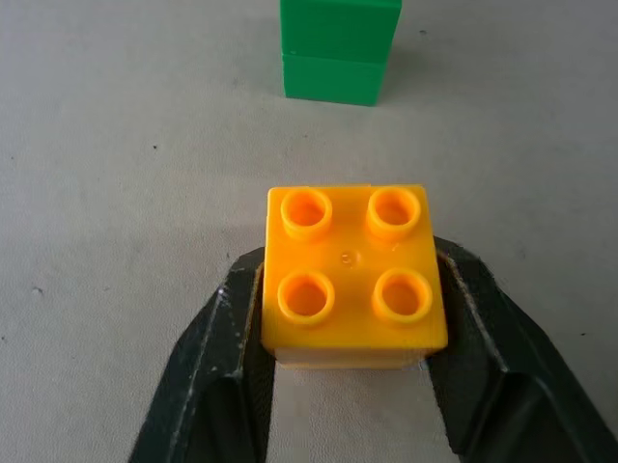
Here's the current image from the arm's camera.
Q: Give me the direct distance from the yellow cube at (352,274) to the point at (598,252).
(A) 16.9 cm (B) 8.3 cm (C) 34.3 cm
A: (B) 8.3 cm
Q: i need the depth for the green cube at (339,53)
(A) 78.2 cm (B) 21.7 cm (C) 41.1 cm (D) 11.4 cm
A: (D) 11.4 cm
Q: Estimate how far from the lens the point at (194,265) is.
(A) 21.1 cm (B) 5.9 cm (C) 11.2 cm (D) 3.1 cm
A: (C) 11.2 cm
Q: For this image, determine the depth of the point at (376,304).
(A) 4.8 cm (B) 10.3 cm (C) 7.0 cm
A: (C) 7.0 cm
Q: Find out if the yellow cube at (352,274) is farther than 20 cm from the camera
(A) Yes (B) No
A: (B) No
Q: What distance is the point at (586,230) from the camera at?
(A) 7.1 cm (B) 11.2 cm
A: (B) 11.2 cm
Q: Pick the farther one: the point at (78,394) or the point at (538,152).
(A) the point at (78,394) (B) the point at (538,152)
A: (B) the point at (538,152)
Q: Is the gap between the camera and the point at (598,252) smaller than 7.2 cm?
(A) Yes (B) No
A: (B) No
